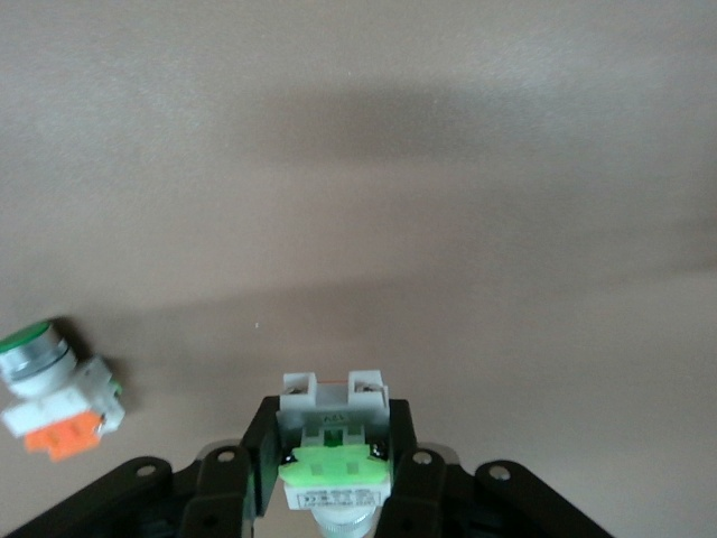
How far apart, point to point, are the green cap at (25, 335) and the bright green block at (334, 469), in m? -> I get 0.166 m.
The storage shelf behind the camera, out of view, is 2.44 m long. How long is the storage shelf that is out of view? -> 2.44 m
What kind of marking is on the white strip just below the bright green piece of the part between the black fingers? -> Small dark printed lettering
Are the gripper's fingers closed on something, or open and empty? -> The gripper is closed around a white and green part.
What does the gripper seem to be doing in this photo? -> It seems to be picking up or moving a small switch-like part.
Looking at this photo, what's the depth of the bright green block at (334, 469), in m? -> Roughly 0.142 m from the viewpoint.
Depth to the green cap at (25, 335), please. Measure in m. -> 0.204 m.
